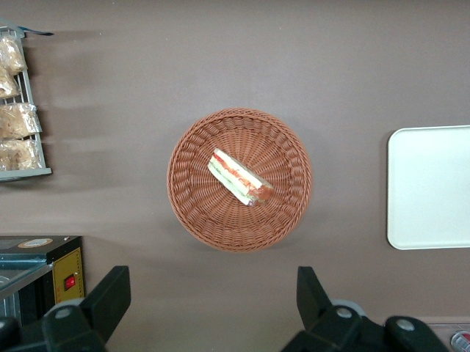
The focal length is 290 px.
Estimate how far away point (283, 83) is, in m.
0.608
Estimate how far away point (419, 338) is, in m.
0.089
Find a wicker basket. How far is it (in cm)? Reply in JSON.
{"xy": [192, 212], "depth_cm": 61.4}
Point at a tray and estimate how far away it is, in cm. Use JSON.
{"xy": [430, 187], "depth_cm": 61.4}
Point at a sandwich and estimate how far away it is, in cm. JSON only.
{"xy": [240, 177], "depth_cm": 52.5}
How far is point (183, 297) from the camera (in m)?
0.663
